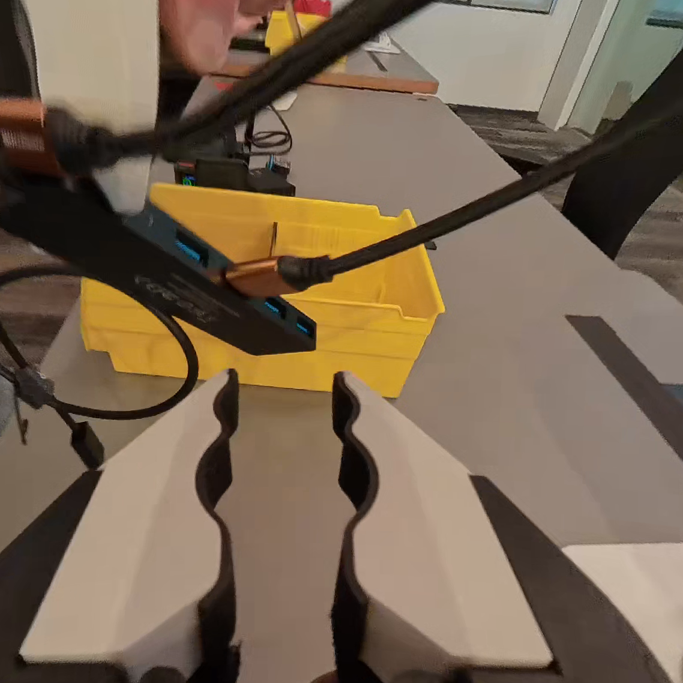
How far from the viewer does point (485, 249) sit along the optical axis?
0.793 metres

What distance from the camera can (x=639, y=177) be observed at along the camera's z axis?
116.2 centimetres

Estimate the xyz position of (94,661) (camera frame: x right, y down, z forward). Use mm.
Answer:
(-32, 41, 52)

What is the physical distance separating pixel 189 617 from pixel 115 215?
86 millimetres

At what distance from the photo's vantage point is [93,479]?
83 mm

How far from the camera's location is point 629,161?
4.057ft

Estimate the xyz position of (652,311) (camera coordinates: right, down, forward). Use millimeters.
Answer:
(393, -27, 690)

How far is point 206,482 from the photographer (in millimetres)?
89

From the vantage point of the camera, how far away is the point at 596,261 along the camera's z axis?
81.1 cm

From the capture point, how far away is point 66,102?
9.7 cm

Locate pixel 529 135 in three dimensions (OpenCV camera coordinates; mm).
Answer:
(1554, -1672, 4745)

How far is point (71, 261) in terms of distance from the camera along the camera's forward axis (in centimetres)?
12.1

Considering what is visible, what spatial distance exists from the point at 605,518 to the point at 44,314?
1.818 meters

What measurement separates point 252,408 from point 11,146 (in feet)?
1.112

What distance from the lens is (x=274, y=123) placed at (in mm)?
1280
